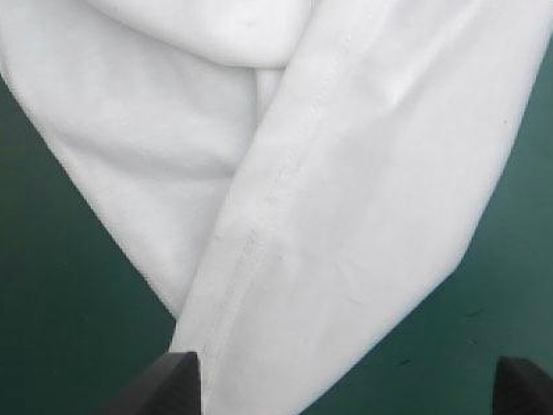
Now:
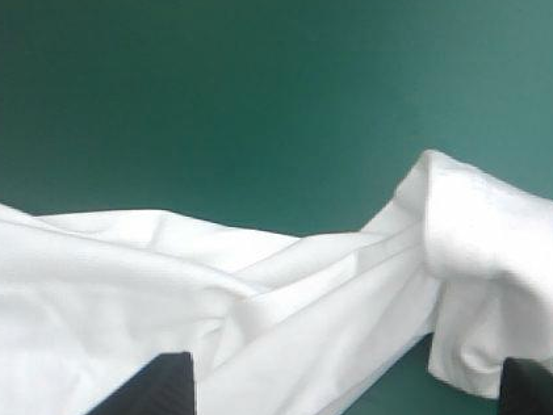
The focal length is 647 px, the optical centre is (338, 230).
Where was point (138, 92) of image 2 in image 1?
out of view
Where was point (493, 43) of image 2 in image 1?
out of view
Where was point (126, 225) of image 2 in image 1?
out of view
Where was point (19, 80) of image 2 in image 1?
out of view
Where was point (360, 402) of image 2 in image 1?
out of view
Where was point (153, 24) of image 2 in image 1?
out of view
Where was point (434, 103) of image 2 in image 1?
out of view
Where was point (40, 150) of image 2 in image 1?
out of view
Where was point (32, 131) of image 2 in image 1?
out of view
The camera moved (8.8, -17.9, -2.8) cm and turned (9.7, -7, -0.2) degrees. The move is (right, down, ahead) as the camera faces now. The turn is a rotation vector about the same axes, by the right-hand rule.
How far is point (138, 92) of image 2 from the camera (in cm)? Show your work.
In image 1: out of view, so can't triangulate
Depth ≈ 31.6 cm
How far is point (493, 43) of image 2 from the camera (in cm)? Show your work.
In image 1: out of view, so can't triangulate
Depth ≈ 27.8 cm
